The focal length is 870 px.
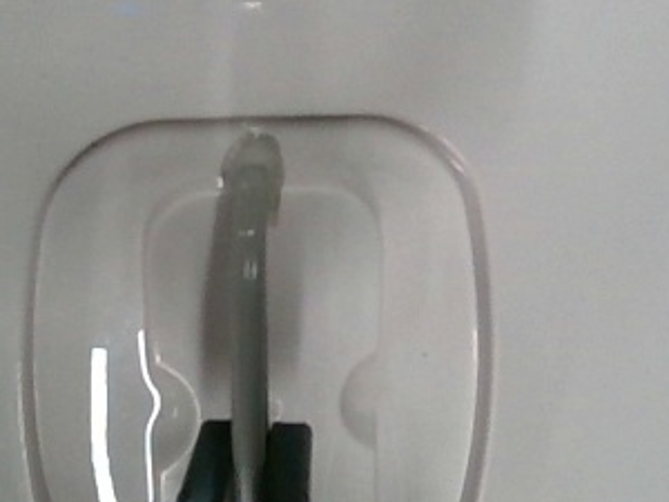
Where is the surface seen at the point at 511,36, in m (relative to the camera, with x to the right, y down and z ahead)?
(0.040, -0.049, 0.195)

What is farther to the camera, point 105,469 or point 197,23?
point 105,469

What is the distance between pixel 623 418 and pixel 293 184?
0.106m

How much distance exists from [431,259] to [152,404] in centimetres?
7.3

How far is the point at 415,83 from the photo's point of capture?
0.195 metres

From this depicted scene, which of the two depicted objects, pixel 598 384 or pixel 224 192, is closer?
pixel 224 192

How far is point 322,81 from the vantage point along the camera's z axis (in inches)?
7.51

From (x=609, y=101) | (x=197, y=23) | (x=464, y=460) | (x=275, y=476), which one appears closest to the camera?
(x=275, y=476)

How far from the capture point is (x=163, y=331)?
0.197m

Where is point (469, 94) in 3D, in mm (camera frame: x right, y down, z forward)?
(31, -36, 198)

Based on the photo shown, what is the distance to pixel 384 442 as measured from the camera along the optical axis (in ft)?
0.704

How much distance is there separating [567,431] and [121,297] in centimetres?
11.7

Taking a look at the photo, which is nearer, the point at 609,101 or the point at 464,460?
the point at 609,101

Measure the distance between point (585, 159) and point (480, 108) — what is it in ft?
0.096

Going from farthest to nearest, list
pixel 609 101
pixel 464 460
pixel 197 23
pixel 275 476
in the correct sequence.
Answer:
pixel 464 460, pixel 609 101, pixel 197 23, pixel 275 476

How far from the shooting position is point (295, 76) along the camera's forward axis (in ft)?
0.622

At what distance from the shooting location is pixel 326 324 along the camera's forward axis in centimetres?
20.2

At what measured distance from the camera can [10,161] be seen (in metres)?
0.186

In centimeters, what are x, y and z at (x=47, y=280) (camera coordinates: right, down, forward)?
(-6.5, 0.6, 19.5)

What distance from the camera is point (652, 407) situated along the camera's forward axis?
0.227 metres

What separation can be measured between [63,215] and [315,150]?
5.8 centimetres

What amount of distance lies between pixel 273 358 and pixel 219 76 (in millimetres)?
64

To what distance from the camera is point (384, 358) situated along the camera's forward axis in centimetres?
20.9
